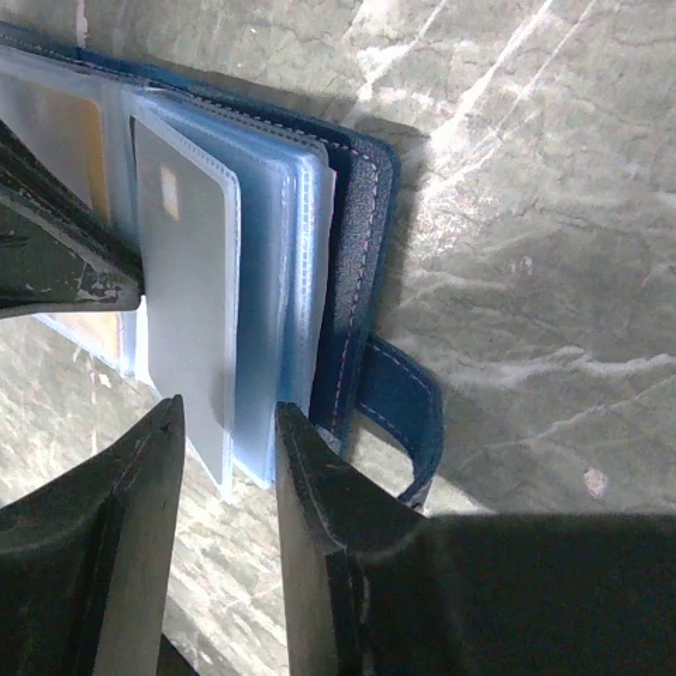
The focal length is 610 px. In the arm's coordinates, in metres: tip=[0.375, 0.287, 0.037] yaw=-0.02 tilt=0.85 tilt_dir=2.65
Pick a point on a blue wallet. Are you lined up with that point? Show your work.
Blue wallet: at (369, 380)
Where the gripper would land, going straight down: (238, 405)
Offset right in the image ≈ 0.027 m
Offset up in the image ≈ 0.012 m
Image right, in the arm's axes = (cos(yaw), sin(yaw)) = (cos(-0.02), sin(-0.02)) = (1.000, -0.020)
Image up, in the arm's axes = (-sin(yaw), cos(yaw)) = (0.020, 1.000)
Move = offset right * image right + offset up * image up = 0.027 * (1.000, -0.020) + 0.012 * (0.020, 1.000) = (0.027, 0.011) m
Target = tip + move = (0.375, 0.287) + (0.027, 0.011) = (0.402, 0.298) m
Distance to move = sqrt(0.027^2 + 0.011^2) = 0.029 m
Lined up (within 0.02 m)? 0.029 >= 0.02, so no
